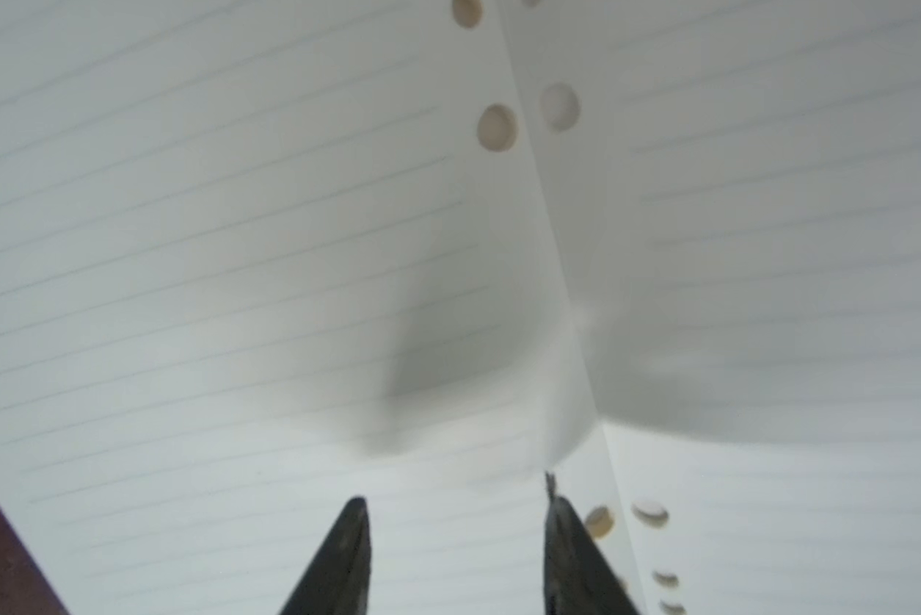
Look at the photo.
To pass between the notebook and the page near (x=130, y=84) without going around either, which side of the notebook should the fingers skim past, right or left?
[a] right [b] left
[b]

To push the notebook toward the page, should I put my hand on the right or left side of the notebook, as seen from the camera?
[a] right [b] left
[a]

